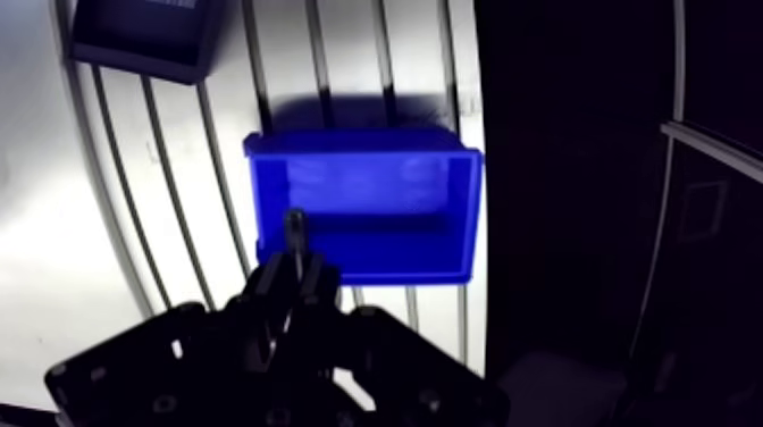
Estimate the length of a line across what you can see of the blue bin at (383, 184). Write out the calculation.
True span ≈ 16.9 cm
Opposite edges: (257, 209), (478, 205)
Span in the image = √((478 - 257)² + (209 - 205)²) = 221 px
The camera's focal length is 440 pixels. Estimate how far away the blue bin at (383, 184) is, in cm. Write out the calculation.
Distance from the camera = focal length × true span / span in the image = 440 × 16.9 / 221 = 33.6 cm
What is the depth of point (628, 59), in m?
1.183
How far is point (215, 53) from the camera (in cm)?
31.0
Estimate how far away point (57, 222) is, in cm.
35.4
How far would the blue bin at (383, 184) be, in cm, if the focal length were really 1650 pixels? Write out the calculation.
Distance from the camera = focal length × true span / span in the image = 1650 × 16.9 / 221 = 126.2 cm
